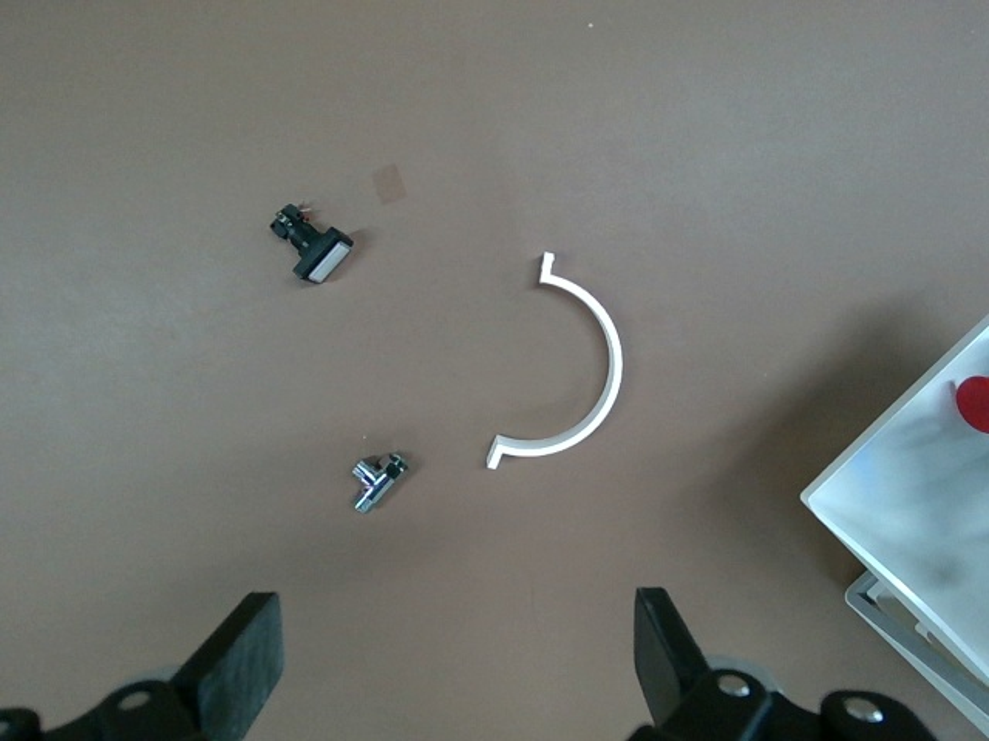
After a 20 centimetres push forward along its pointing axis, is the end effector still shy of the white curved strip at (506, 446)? yes
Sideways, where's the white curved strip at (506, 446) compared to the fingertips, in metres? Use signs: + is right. 0.016
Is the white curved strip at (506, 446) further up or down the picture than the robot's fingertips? up
